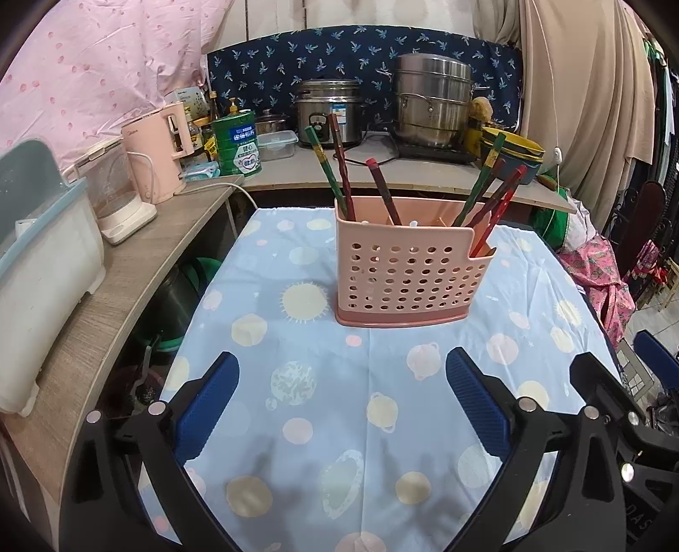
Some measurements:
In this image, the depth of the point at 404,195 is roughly 655 mm.
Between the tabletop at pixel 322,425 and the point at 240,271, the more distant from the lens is the point at 240,271.
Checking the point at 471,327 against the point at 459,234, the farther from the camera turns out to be the point at 471,327.
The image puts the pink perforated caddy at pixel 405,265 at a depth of 261 mm.
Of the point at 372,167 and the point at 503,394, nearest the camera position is the point at 503,394.
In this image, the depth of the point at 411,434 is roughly 223 mm.
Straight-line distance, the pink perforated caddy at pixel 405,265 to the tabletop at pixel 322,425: 184 mm.
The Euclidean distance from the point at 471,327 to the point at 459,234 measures 146 mm.
